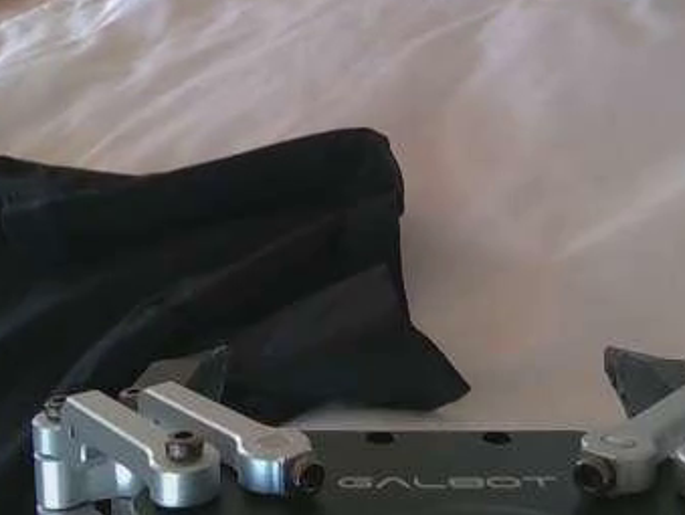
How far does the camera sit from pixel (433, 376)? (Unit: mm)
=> 236 millimeters
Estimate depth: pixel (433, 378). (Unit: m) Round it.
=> 0.24 meters
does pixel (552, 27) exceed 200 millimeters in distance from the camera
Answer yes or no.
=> yes
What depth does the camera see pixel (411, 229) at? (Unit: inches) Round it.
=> 13 inches
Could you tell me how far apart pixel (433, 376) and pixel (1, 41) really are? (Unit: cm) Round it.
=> 73 centimeters
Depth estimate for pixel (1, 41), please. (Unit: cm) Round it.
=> 80 centimeters
